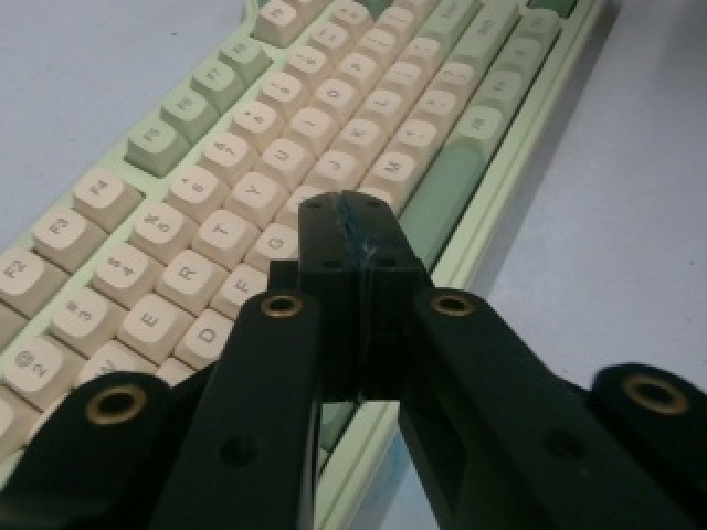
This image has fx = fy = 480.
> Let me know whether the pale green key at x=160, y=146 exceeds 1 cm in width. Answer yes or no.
yes
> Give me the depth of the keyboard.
19.0 cm
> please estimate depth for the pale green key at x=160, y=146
17.6 cm
